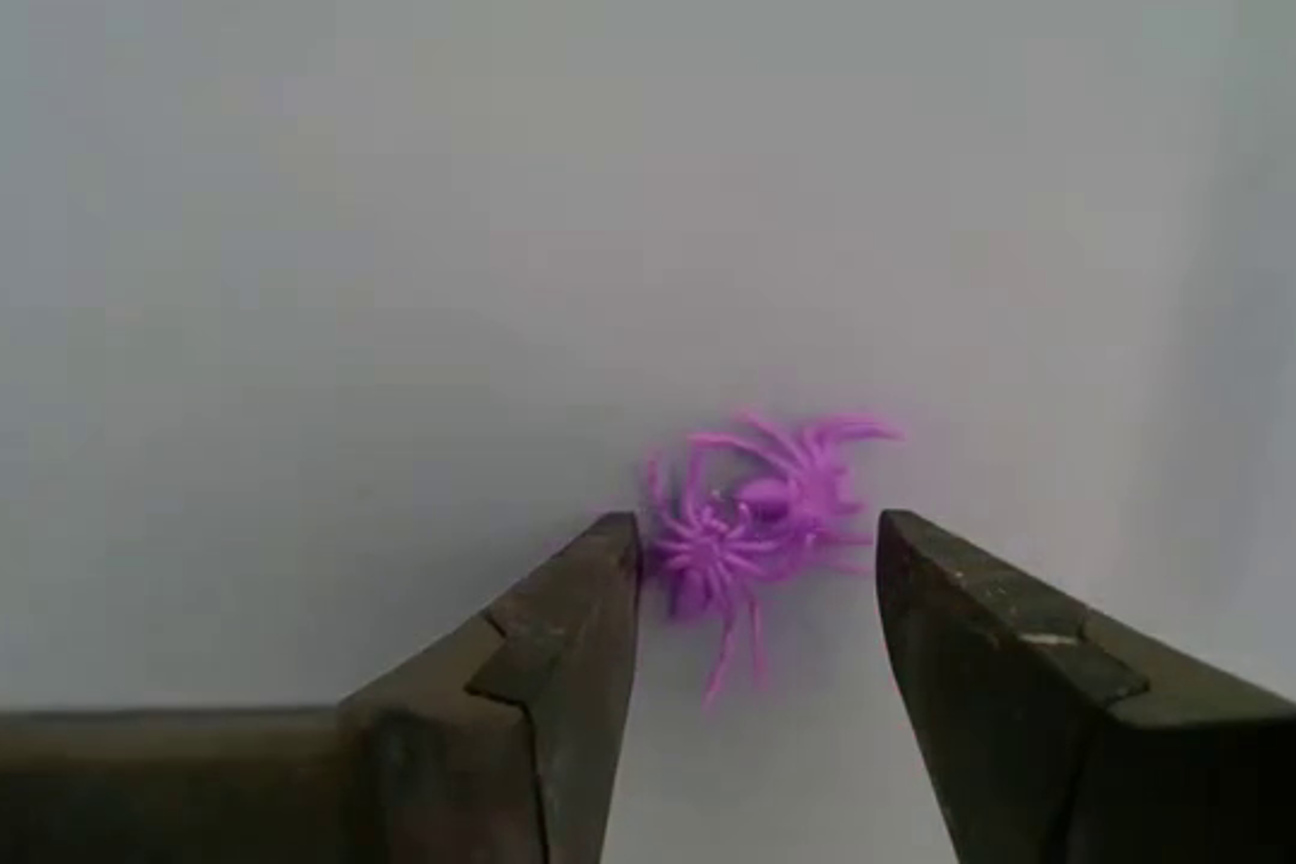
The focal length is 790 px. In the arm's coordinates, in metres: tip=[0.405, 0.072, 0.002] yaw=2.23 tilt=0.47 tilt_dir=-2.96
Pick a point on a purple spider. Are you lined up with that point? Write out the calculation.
Purple spider: pixel (716, 553)
Going straight down, the gripper lands at: (744, 559)
Offset right in the picture ~ -0.004 m
Offset up in the picture ~ 0.001 m
Picture right, in the arm's axes = (cos(yaw), sin(yaw)) = (cos(2.23), sin(2.23)) = (-0.612, 0.790)
Picture up, in the arm's axes = (-sin(yaw), cos(yaw)) = (-0.790, -0.612)
Move = offset right * picture right + offset up * picture up = -0.004 * (-0.612, 0.790) + 0.001 * (-0.790, -0.612) = (0.002, -0.004) m
Target = tip + move = (0.405, 0.072) + (0.002, -0.004) = (0.407, 0.068) m
Length of the move = sqrt(0.002**2 + (-0.004)**2) = 0.004 m
Lined up (within 0.02 m)? 0.004 < 0.02, so yes
